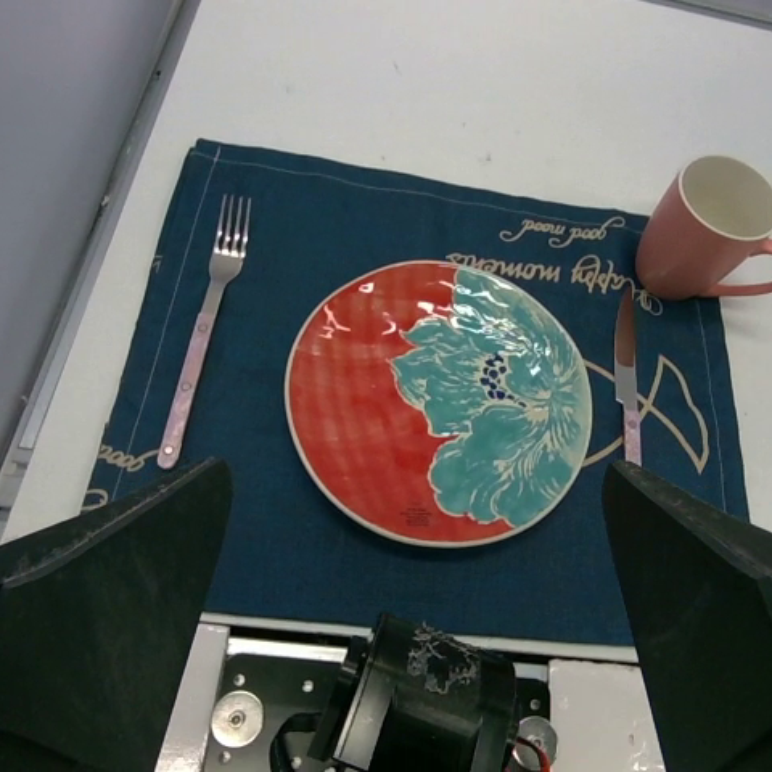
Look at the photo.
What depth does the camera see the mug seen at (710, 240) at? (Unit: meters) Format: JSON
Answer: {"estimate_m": 0.448}
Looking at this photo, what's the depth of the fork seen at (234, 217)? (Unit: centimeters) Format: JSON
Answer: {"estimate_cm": 49.5}
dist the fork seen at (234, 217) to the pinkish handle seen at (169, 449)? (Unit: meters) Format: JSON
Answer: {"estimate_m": 0.196}
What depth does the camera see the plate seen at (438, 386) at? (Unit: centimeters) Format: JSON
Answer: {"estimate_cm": 45.5}
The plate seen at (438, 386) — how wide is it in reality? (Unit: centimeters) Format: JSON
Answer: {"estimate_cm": 21.2}
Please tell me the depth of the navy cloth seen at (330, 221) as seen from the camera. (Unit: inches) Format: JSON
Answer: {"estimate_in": 20.0}
